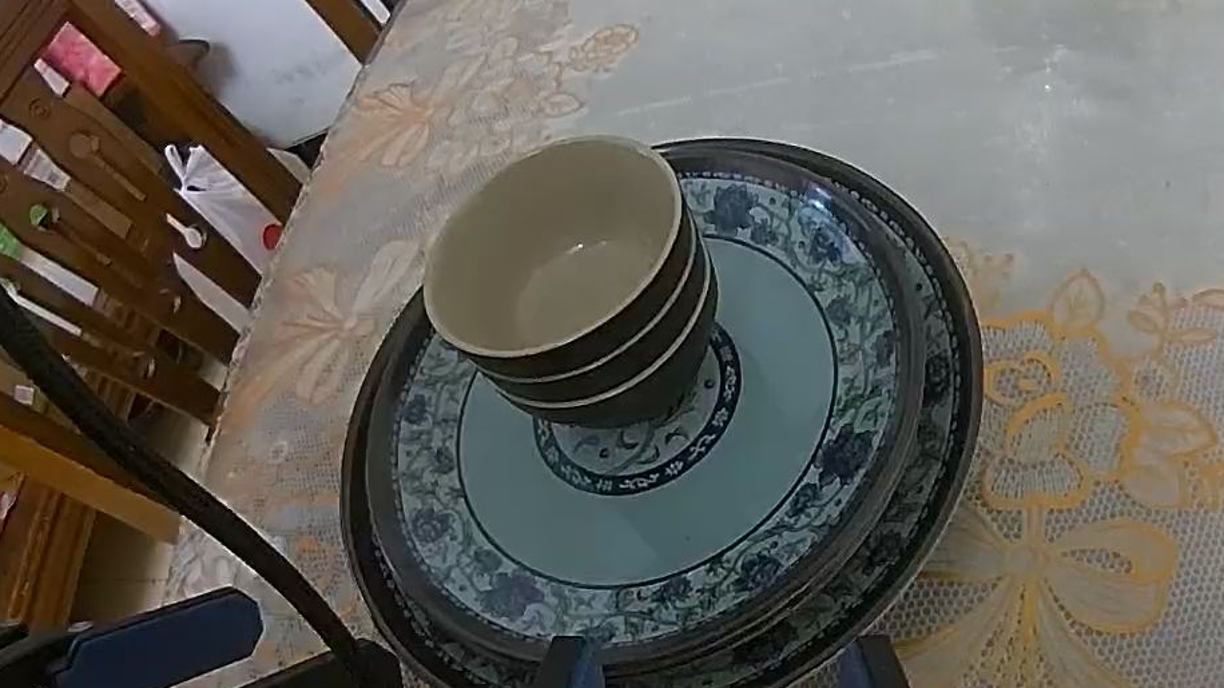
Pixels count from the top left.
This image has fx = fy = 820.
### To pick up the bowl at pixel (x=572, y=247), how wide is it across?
That'd be about 5.9 cm.

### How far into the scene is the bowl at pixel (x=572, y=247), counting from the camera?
The depth is 18.4 cm.

